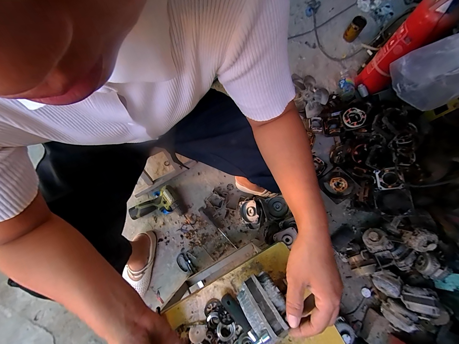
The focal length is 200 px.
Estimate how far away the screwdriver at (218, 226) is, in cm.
81.7
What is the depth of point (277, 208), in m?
0.768
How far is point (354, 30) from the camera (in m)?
0.945
